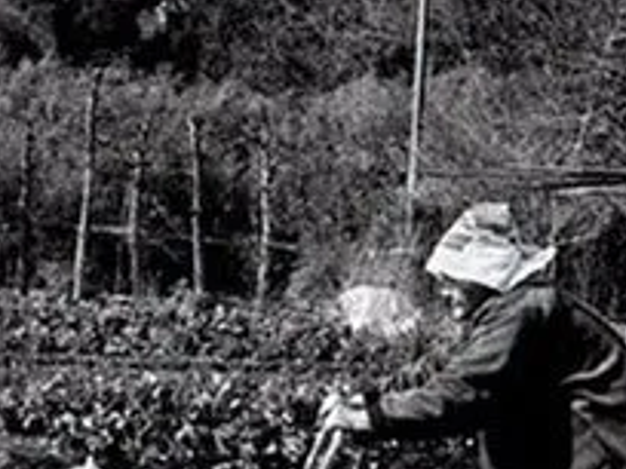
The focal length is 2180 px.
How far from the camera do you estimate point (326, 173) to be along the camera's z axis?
26914 mm

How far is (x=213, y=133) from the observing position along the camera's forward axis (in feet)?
94.5

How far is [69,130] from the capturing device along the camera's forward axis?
93.9ft

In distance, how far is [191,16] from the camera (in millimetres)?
43447

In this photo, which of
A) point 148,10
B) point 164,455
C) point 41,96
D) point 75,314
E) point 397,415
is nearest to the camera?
point 397,415

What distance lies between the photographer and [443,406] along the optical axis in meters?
5.66

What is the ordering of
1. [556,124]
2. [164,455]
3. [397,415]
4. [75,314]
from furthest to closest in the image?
[556,124] → [75,314] → [164,455] → [397,415]

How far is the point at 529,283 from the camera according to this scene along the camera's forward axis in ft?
19.1

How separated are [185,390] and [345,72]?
1072 inches

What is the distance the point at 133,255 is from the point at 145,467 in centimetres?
1355

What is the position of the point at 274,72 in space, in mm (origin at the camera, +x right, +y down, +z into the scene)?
(-703, -2979, 39828)

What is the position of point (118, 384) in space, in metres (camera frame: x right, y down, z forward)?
(-1.19, 0.91, 13.23)

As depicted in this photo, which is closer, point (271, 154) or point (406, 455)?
point (406, 455)

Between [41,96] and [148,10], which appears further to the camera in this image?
[148,10]

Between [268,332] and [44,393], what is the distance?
6803 millimetres

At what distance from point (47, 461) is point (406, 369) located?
4.60 meters

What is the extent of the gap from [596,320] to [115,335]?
13677mm

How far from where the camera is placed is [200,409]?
456 inches

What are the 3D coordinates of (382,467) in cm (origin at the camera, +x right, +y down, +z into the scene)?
(32, 110, 1030)

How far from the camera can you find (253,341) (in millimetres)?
18847

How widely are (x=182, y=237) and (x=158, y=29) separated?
18.3 m

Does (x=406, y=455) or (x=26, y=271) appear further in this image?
(x=26, y=271)

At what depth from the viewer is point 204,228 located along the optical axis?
27.6m
